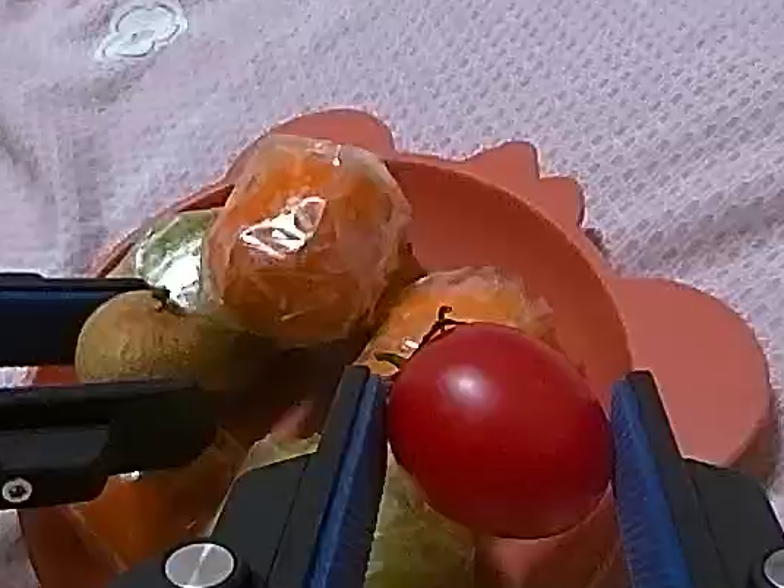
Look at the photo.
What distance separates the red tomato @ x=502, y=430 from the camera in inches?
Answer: 4.4 inches
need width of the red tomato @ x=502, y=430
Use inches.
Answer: 1.1 inches
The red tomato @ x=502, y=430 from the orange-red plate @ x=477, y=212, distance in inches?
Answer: 3.7 inches
